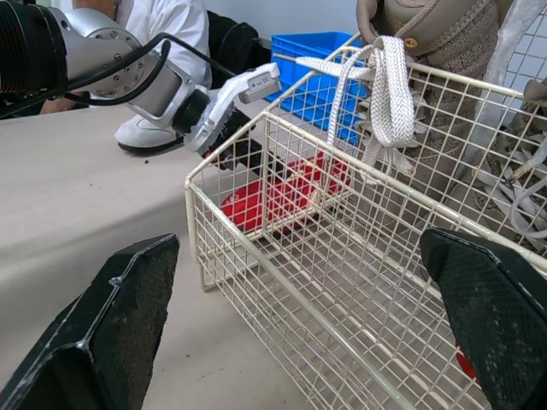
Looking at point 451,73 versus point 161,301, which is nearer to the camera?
point 161,301

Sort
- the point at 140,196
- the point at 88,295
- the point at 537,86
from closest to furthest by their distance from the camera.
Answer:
the point at 88,295 < the point at 537,86 < the point at 140,196

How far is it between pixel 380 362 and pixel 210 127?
9.85 inches

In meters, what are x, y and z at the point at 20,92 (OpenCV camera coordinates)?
(-0.173, -0.078, 0.227)

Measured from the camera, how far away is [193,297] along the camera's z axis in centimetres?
28.5

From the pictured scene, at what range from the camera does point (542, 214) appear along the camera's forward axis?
0.200 meters

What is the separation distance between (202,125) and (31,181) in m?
0.247

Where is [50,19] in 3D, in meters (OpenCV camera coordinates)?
(-0.150, -0.127, 0.224)

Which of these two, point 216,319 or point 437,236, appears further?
point 216,319

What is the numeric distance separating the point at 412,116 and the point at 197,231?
173 millimetres

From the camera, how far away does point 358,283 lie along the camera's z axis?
0.308 m

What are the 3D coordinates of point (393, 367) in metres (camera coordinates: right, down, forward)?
(0.090, 0.119, 0.246)

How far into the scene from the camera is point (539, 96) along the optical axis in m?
0.187

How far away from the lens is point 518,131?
0.686ft

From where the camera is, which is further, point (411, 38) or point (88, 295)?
point (411, 38)

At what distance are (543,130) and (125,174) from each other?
426 mm

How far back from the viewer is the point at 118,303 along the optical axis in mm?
64

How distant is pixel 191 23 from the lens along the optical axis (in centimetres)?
80.0

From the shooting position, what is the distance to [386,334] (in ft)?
0.874

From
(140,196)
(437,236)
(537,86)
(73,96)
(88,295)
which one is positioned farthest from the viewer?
(140,196)

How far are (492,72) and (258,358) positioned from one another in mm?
252

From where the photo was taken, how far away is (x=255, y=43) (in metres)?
0.928

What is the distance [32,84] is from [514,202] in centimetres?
33.1
